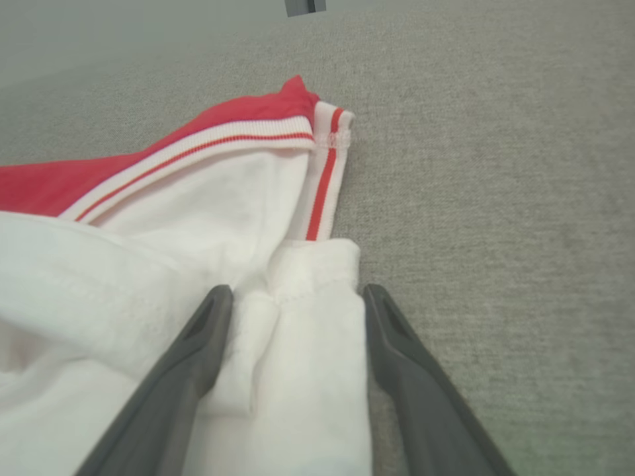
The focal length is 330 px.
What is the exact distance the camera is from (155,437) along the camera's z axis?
55mm

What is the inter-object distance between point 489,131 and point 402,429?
0.373 ft

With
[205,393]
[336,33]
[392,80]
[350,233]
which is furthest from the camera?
[336,33]

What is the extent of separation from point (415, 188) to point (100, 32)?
2.514ft

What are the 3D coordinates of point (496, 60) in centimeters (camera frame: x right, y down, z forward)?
(8.5, -8.5, 16.7)

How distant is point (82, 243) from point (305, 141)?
8.1 centimetres

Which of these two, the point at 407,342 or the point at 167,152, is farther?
the point at 167,152

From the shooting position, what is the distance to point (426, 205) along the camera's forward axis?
11.4 cm

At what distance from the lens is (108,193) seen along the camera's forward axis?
11.7cm

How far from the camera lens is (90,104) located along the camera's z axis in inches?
8.56

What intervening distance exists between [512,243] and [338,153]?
64 millimetres

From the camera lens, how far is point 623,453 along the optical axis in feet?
0.221

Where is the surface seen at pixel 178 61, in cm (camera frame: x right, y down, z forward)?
(-10.3, -13.1, 24.3)

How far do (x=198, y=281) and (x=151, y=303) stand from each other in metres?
0.015

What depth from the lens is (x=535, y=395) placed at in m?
0.076

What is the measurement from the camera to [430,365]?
0.243ft

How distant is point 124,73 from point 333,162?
0.228 m

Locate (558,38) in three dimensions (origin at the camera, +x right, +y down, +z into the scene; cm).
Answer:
(12.1, -10.0, 17.6)

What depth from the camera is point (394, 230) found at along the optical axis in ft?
0.356

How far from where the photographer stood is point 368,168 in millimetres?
129

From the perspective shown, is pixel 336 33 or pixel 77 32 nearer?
pixel 336 33

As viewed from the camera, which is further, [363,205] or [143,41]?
[143,41]

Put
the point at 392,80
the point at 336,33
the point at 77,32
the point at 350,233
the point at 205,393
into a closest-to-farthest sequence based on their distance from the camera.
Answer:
the point at 205,393 → the point at 350,233 → the point at 392,80 → the point at 336,33 → the point at 77,32
